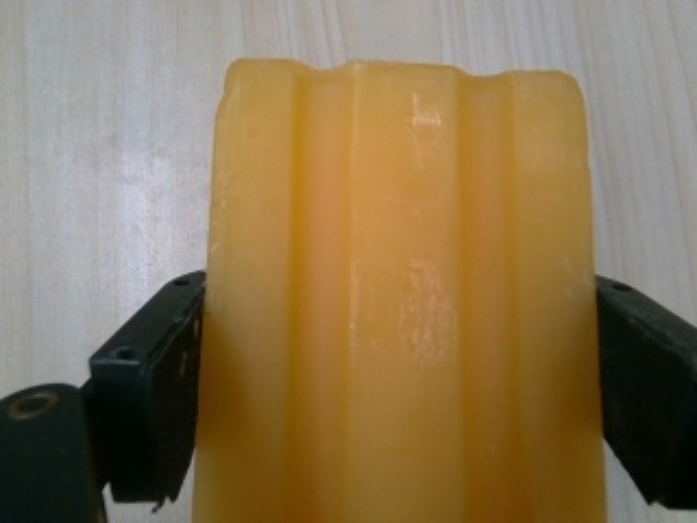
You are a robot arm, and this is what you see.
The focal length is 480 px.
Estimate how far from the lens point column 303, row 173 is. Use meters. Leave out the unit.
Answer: 0.085
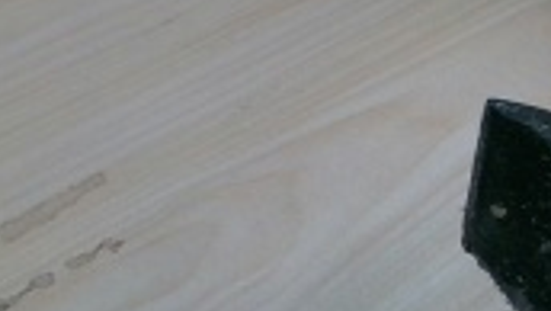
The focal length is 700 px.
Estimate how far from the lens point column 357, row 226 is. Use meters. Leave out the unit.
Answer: 0.226
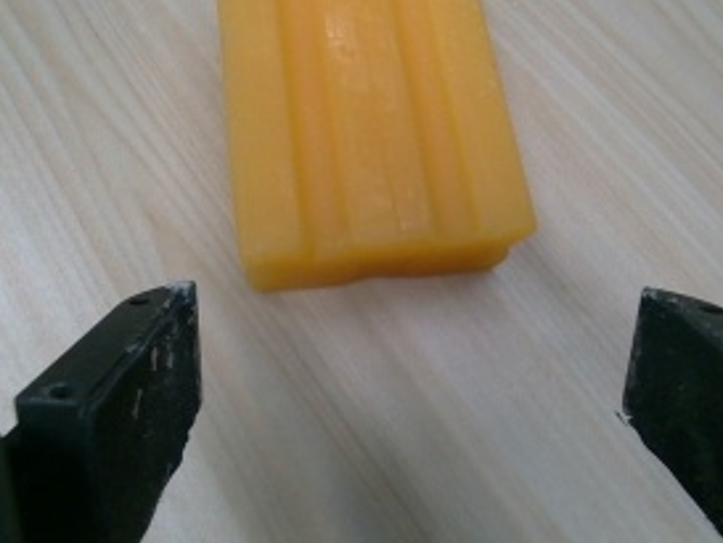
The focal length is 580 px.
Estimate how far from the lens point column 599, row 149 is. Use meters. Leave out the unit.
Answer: 0.185
